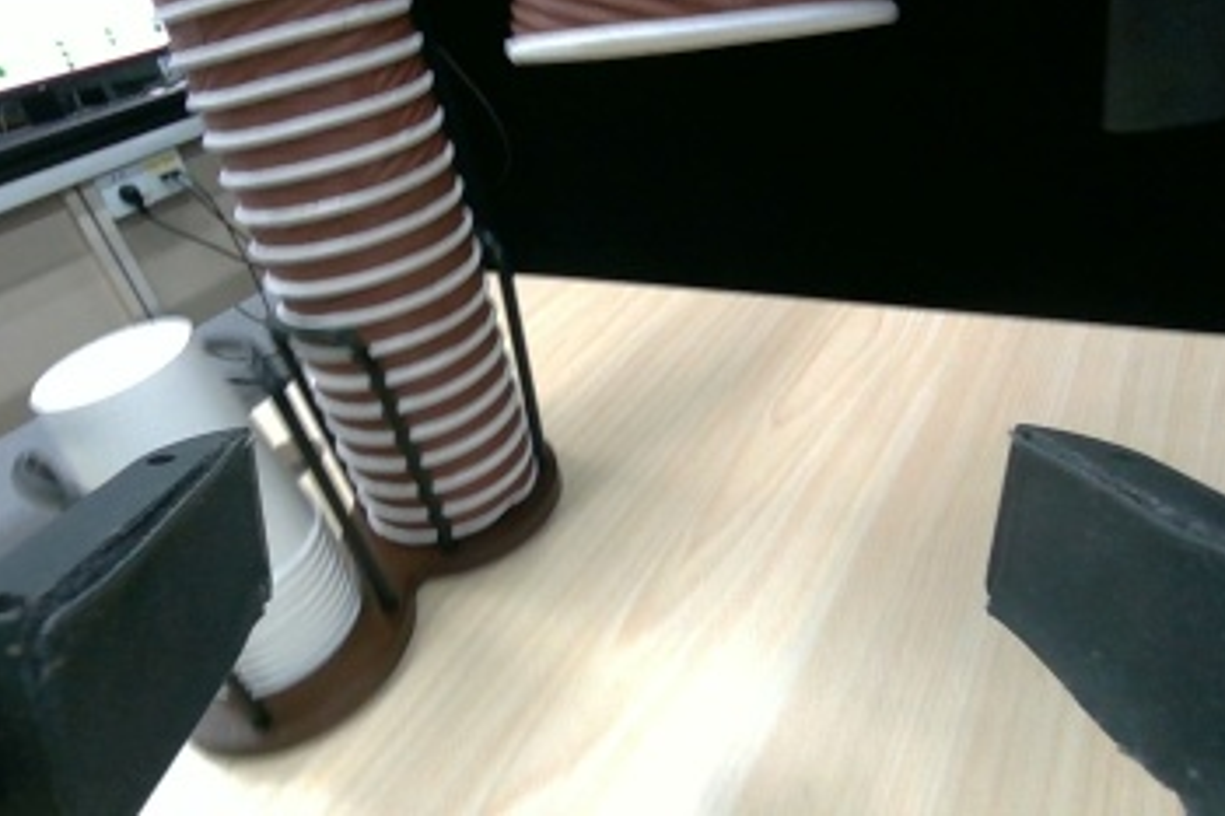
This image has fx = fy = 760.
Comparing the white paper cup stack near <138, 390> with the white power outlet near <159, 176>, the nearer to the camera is the white paper cup stack.
